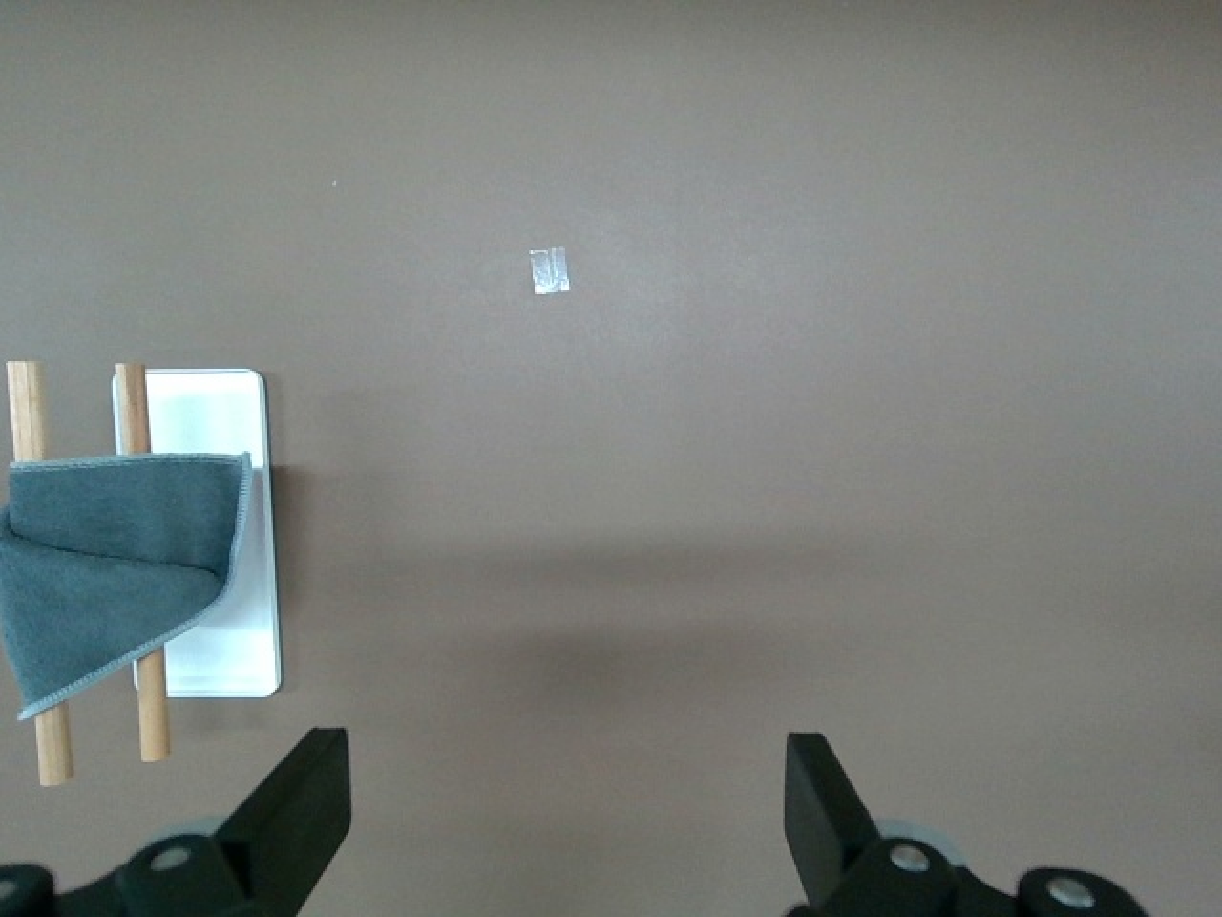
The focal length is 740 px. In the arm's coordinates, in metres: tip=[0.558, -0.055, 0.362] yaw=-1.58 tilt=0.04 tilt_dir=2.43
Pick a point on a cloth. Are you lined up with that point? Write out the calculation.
Cloth: at (121, 545)
Going straight down, the gripper lands at: (618, 490)
Error right in the picture ≈ -0.288 m
Error up in the picture ≈ -0.011 m
Picture right, in the arm's axes = (cos(yaw), sin(yaw)) = (cos(-1.58), sin(-1.58)) = (-0.009, -1.000)
Picture up, in the arm's axes = (-sin(yaw), cos(yaw)) = (1.000, -0.009)
Move = error right * picture right + error up * picture up = -0.288 * (-0.009, -1.000) + (-0.011) * (1.000, -0.009) = (-0.008, 0.288) m
Goal = tip + move = (0.558, -0.055) + (-0.008, 0.288) = (0.550, 0.233) m
Distance to move = sqrt((-0.008)^2 + 0.288^2) = 0.288 m
Lined up (within 0.02 m)? 0.288 >= 0.02, so no
